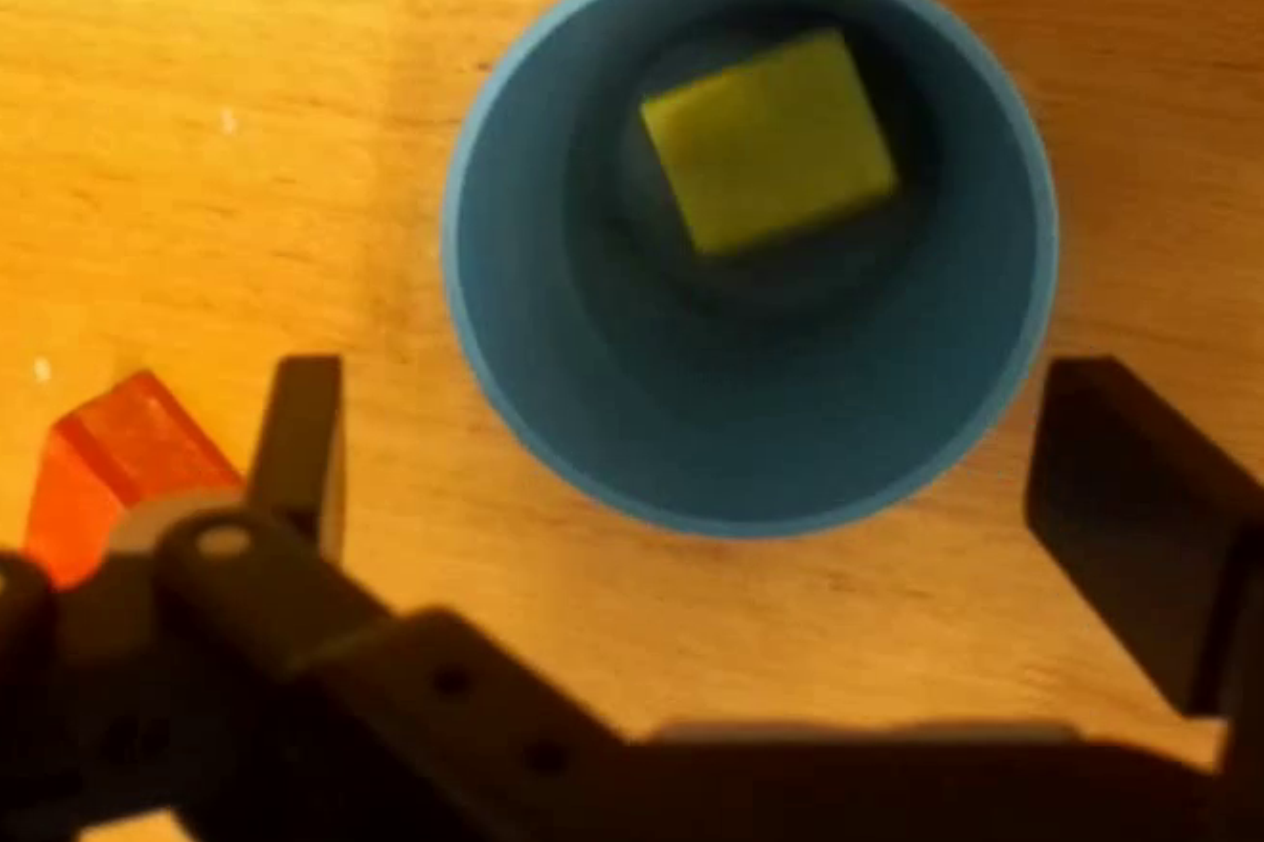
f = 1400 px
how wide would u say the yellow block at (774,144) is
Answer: approx. 3.7cm
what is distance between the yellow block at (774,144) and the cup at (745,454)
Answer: approx. 6.0cm
